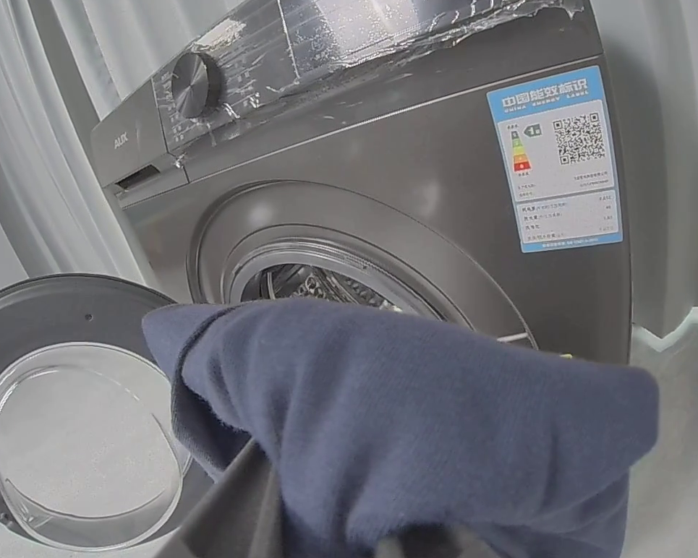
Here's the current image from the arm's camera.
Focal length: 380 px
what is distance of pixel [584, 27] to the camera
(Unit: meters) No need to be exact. 0.15 m
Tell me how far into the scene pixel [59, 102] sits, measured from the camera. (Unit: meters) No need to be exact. 1.07 m
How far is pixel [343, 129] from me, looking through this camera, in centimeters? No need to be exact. 26 cm
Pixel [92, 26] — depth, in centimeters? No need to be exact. 94 cm
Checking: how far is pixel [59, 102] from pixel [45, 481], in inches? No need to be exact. 53 in
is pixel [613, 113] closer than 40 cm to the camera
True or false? True
